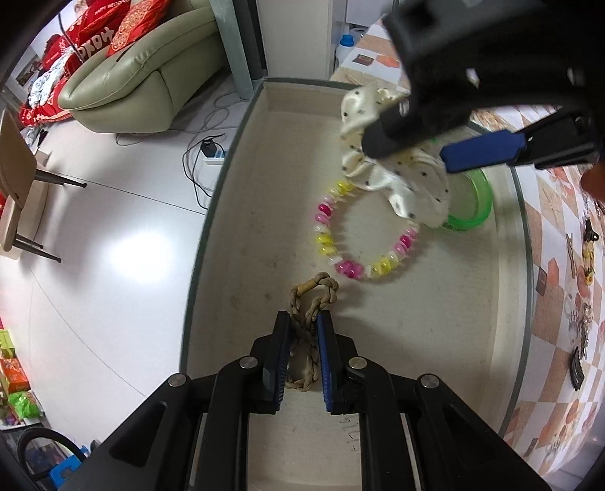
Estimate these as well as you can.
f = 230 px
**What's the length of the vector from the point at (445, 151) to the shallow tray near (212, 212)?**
About 14.3 centimeters

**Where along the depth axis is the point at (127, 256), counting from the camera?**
About 74.2 centimeters

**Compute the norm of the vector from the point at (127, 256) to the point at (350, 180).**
About 96.7 centimeters

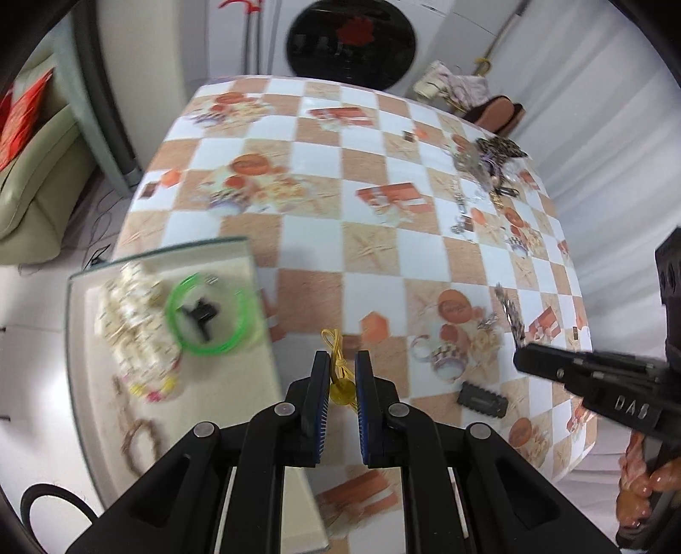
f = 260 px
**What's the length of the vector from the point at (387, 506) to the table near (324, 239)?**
About 29.7 centimeters

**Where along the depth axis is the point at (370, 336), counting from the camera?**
About 25.9 centimeters

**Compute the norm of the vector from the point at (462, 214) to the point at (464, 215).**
About 0.4 centimeters

